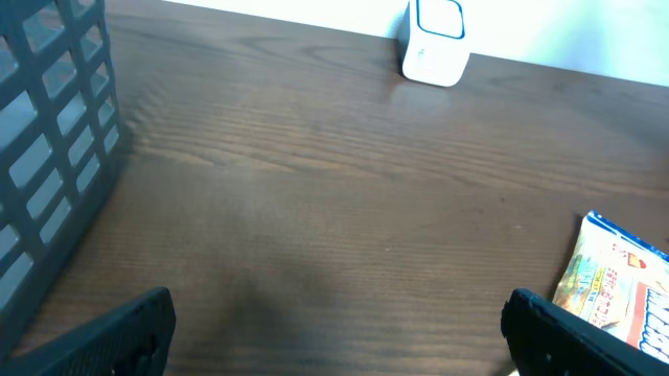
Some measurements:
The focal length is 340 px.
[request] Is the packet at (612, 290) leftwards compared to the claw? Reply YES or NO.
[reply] NO.
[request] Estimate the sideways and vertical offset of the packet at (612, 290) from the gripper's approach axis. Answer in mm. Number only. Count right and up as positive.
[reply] (214, -113)
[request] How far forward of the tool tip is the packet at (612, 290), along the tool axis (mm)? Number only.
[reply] 129
